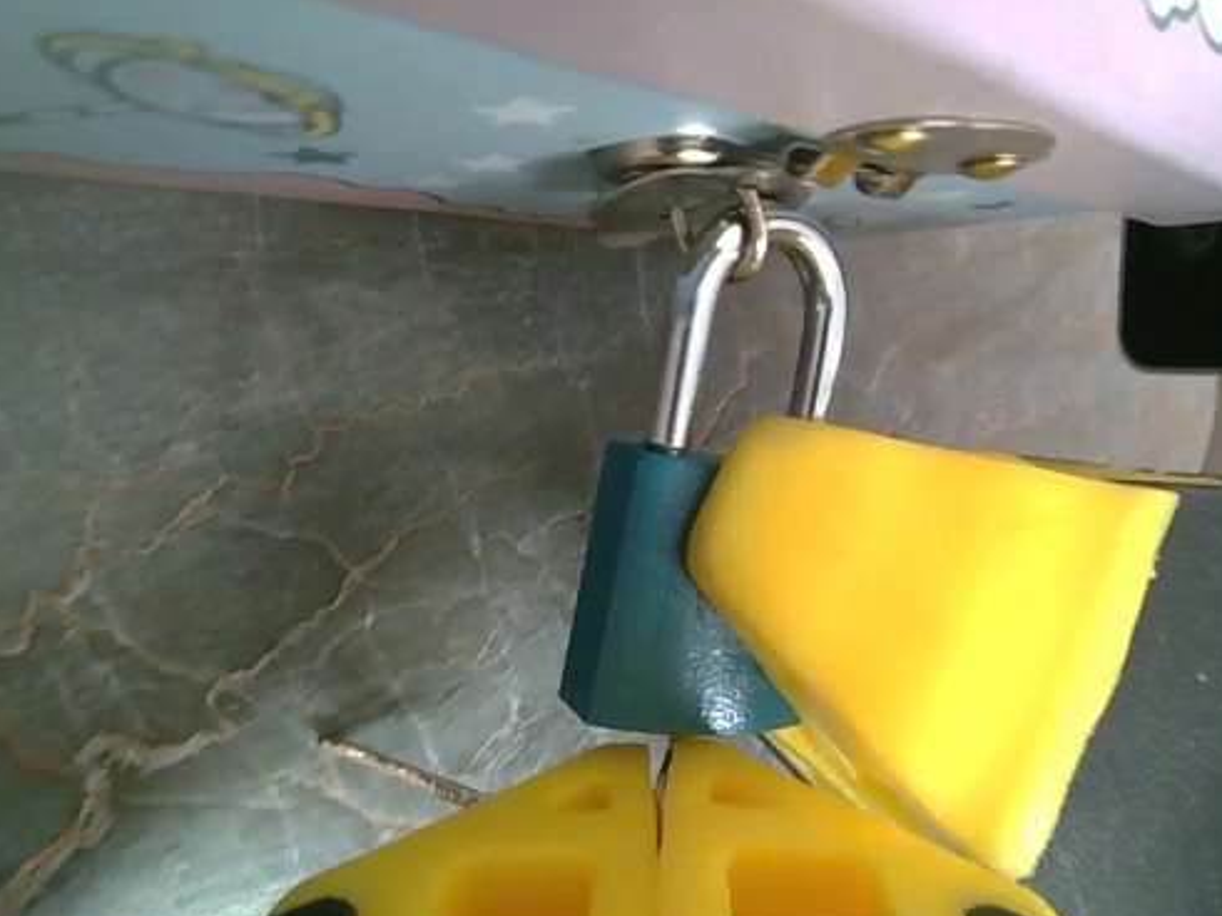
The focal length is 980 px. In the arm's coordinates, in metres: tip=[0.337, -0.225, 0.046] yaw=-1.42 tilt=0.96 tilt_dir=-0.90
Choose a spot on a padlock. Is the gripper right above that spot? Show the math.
Padlock: pixel (653, 611)
Where the gripper would land: (433, 723)
Gap right in the image ≈ -0.007 m (measured parallel to the ground, though from here the point appears right of the landing spot)
Gap up in the image ≈ 0.020 m
Image right, in the arm's axes = (cos(yaw), sin(yaw)) = (cos(-1.42), sin(-1.42)) = (0.150, -0.989)
Image up, in the arm's axes = (-sin(yaw), cos(yaw)) = (0.989, 0.150)
Move = gap right × image right + gap up × image up = -0.007 × (0.150, -0.989) + 0.020 × (0.989, 0.150) = (0.019, 0.010) m
New position = tip + move = (0.337, -0.225) + (0.019, 0.010) = (0.356, -0.215) m
Length of the move = √(0.019² + 0.010²) = 0.021 m
Lined up (within 0.02 m)? 0.021 ≥ 0.02, so no
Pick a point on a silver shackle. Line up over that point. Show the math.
Silver shackle: pixel (752, 329)
Where the gripper would land: (433, 723)
Gap right in the image ≈ 0.064 m
Gap up in the image ≈ 0.050 m
Image right, in the arm's axes = (cos(yaw), sin(yaw)) = (cos(-1.42), sin(-1.42)) = (0.150, -0.989)
Image up, in the arm's axes = (-sin(yaw), cos(yaw)) = (0.989, 0.150)
Move = gap right × image right + gap up × image up = 0.064 × (0.150, -0.989) + 0.050 × (0.989, 0.150) = (0.059, -0.056) m
New position = tip + move = (0.337, -0.225) + (0.059, -0.056) = (0.396, -0.281) m
Length of the move = √(0.059² + (-0.056)²) = 0.081 m
Lined up before moving (within 0.02 m)? 0.081 ≥ 0.02, so no
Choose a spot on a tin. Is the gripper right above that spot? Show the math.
Tin: pixel (484, 8)
Where the gripper would land: (433, 723)
Gap right in the image ≈ -0.039 m (measured parallel to the ground, though from here the point appears right of the landing spot)
Gap up in the image ≈ 0.057 m
Image right, in the arm's axes = (cos(yaw), sin(yaw)) = (cos(-1.42), sin(-1.42)) = (0.150, -0.989)
Image up, in the arm's axes = (-sin(yaw), cos(yaw)) = (0.989, 0.150)
Move = gap right × image right + gap up × image up = -0.039 × (0.150, -0.989) + 0.057 × (0.989, 0.150) = (0.051, 0.047) m
New position = tip + move = (0.337, -0.225) + (0.051, 0.047) = (0.388, -0.178) m
Length of the move = √(0.051² + 0.047²) = 0.069 m
Lined up (within 0.02 m)? 0.069 ≥ 0.02, so no
